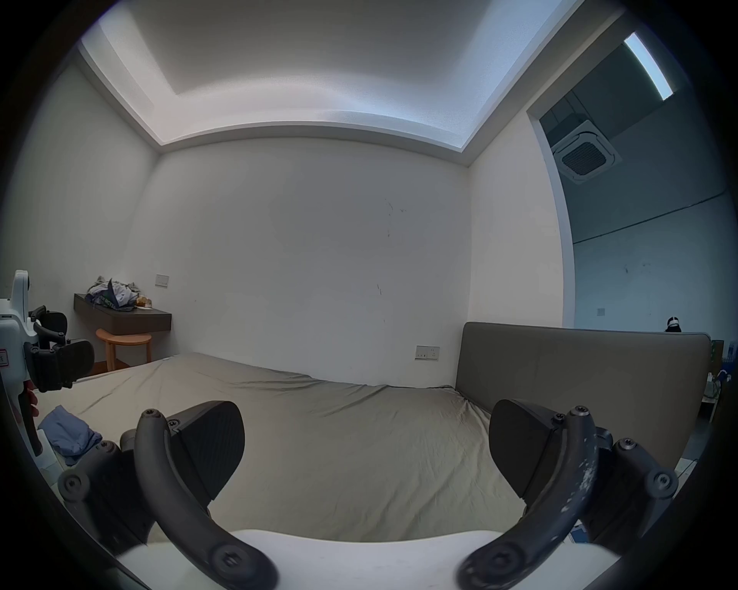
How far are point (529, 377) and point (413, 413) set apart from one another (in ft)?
1.960

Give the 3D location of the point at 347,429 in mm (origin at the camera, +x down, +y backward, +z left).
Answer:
(550, -789, 89)

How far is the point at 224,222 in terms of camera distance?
1.373 metres

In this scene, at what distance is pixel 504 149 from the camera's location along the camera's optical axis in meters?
1.101

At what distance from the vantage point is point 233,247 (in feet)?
4.505

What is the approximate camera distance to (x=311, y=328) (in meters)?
1.402

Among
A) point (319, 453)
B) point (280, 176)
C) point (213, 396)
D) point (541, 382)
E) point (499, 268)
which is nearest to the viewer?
point (319, 453)

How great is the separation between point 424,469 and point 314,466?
35.0 cm

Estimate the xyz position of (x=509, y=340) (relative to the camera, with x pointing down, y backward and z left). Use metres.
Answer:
(0.231, -0.956, -0.721)

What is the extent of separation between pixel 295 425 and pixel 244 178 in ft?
5.791

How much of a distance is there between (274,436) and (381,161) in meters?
1.888

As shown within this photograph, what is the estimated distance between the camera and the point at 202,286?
4.352ft

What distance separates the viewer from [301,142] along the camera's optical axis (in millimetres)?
1483

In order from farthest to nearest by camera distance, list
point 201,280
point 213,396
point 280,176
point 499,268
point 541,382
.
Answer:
point 280,176 > point 201,280 > point 499,268 > point 213,396 > point 541,382

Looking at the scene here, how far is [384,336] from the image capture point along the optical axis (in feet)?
4.762

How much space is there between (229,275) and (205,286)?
23.0cm

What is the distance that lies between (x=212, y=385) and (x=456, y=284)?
1.681m

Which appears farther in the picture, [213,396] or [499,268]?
[499,268]

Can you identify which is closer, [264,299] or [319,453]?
[319,453]

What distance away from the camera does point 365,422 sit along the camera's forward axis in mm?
863

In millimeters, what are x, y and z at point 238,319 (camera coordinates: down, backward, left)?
(162, -1348, 911)

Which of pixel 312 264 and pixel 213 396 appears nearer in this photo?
pixel 213 396

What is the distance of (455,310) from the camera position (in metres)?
1.516
